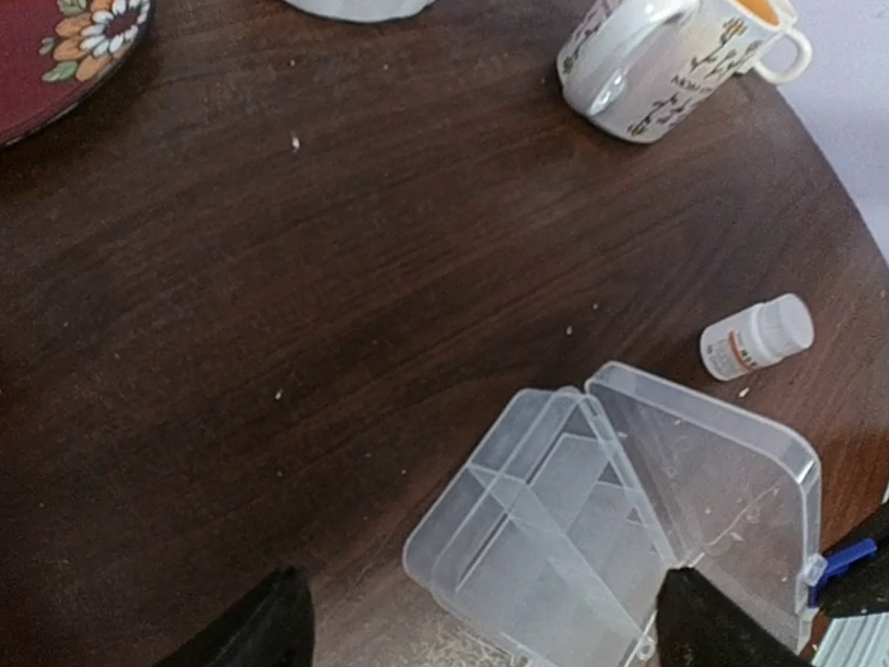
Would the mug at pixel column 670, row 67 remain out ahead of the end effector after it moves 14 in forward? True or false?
false
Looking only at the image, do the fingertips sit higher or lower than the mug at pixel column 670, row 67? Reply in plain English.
The fingertips are lower in the image.
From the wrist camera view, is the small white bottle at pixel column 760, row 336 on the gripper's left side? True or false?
false
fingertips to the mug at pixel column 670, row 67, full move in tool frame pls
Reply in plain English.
In the end effector's own frame, reaching the mug at pixel column 670, row 67 takes a move of 9.6 cm to the right, 12.2 cm up and 20.5 cm forward.
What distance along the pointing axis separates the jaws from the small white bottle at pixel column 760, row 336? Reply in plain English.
The along-axis distance from the fingertips to the small white bottle at pixel column 760, row 336 works out to 14.7 cm.
